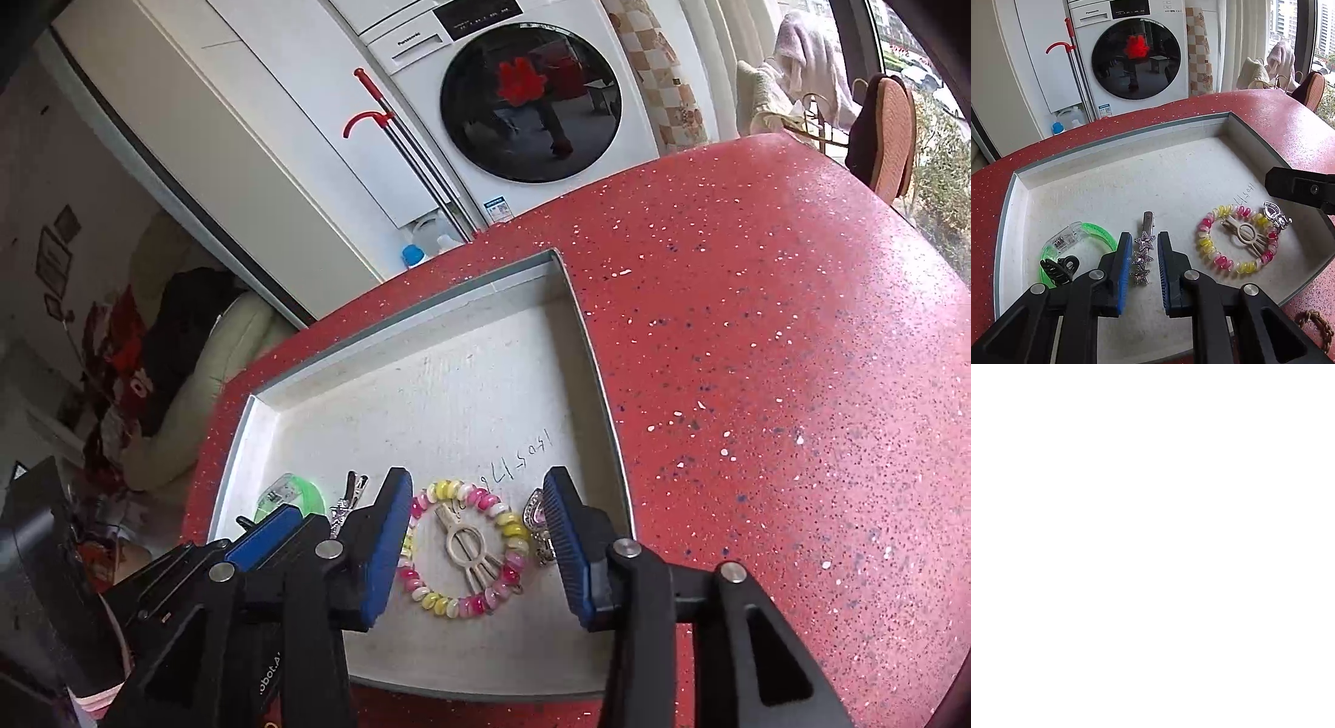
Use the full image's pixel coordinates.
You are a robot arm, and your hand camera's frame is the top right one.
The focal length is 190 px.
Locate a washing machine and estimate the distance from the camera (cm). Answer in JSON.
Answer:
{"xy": [1137, 53], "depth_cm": 86.7}

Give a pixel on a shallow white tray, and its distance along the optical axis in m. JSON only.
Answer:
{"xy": [1112, 168], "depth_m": 0.225}

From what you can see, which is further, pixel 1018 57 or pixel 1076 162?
pixel 1018 57

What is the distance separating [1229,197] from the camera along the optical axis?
0.598ft

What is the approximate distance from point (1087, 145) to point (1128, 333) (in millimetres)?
190

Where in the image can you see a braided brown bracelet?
[1315, 324]

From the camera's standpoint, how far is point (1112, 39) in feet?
2.538

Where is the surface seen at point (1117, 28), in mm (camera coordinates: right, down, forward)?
(-170, -777, 737)

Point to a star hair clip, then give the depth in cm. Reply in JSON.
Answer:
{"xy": [1143, 252], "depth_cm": 14.5}

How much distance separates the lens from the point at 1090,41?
74.8cm

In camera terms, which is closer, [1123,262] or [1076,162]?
[1123,262]

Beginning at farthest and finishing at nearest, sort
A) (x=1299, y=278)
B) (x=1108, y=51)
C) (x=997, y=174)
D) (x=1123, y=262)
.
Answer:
(x=1108, y=51), (x=997, y=174), (x=1299, y=278), (x=1123, y=262)

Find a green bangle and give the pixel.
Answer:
(1081,240)

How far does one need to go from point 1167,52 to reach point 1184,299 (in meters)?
1.149

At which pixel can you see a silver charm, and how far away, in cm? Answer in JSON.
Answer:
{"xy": [1275, 217], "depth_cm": 15.5}

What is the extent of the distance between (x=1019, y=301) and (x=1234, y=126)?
268mm

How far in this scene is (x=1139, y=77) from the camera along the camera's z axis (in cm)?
97.8

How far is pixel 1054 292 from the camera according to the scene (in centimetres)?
6.6

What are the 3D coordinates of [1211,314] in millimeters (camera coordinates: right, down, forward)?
(21, 46, 53)

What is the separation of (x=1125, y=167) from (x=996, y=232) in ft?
0.621

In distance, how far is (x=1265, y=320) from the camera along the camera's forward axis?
0.165 ft

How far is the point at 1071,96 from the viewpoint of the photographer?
0.969 metres

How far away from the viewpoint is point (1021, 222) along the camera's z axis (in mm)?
178
